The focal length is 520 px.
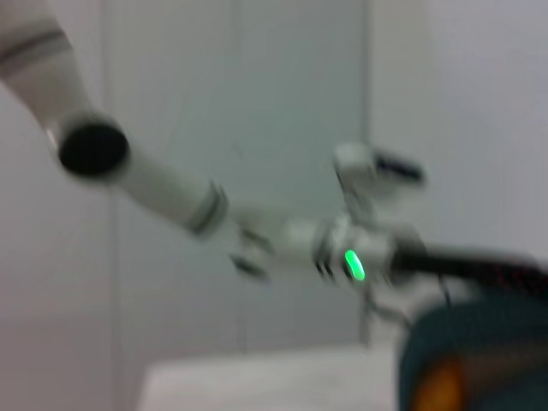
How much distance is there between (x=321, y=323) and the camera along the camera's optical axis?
1494 mm

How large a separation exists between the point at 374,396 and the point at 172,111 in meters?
1.01

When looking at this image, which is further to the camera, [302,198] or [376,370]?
[302,198]

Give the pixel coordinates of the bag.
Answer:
(476,350)

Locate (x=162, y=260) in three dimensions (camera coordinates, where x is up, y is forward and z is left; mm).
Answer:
(-149, 1448, 327)

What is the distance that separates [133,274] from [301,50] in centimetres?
77.0

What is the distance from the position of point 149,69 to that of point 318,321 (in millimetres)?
841

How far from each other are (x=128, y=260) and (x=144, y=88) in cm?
47.3

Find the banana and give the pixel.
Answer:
(434, 390)

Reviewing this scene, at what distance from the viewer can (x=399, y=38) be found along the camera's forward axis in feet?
3.73

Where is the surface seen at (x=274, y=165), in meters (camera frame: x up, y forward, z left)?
(0.115, 1.434, 0.014)

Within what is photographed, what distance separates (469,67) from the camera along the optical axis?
0.87 meters

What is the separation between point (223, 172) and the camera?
4.695 ft

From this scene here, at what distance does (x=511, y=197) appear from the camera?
2.553 feet

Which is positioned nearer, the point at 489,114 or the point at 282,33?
the point at 489,114

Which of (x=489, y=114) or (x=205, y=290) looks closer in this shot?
(x=489, y=114)

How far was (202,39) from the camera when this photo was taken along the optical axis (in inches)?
54.95

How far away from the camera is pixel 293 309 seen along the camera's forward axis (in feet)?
4.87

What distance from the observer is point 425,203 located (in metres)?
1.05
